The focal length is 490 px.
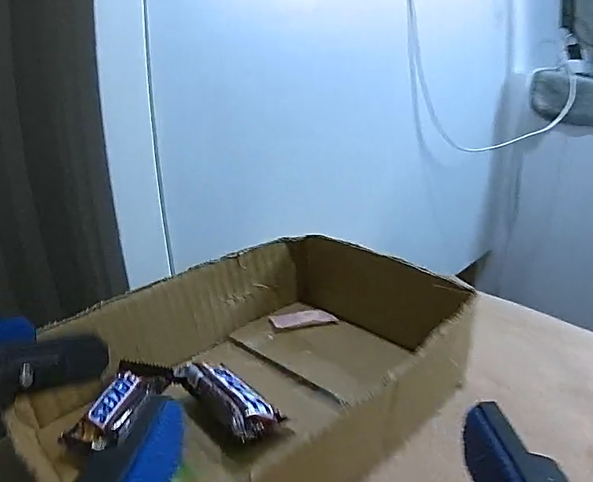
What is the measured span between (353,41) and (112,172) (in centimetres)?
27.4

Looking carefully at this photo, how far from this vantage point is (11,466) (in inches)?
9.22

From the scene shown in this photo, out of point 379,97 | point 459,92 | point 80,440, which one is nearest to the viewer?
point 80,440

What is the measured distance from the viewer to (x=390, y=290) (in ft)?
1.116

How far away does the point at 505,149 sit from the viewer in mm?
748

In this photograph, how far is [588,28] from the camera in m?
1.153

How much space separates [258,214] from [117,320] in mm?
164

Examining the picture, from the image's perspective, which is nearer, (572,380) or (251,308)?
(572,380)

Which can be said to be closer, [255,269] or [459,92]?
[255,269]

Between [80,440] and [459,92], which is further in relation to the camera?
[459,92]

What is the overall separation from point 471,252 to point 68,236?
0.625m

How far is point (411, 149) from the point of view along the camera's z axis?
1.865 ft

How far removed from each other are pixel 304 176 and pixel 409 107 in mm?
184

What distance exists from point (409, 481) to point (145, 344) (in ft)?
0.633

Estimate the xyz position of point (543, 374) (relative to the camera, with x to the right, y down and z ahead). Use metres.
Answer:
(0.173, 0.092, 0.301)

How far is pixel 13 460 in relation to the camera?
0.787ft

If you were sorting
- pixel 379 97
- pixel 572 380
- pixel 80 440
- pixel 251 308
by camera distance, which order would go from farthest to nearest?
pixel 379 97, pixel 251 308, pixel 572 380, pixel 80 440

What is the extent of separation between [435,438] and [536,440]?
0.063m

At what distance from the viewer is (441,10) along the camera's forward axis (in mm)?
546

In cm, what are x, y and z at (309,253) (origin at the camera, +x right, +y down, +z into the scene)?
(1.0, 1.0, 39.3)

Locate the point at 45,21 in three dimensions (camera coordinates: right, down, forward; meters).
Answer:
(-0.209, -0.186, 0.339)

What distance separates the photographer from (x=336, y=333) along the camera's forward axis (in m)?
0.361

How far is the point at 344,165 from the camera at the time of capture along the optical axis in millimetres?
487
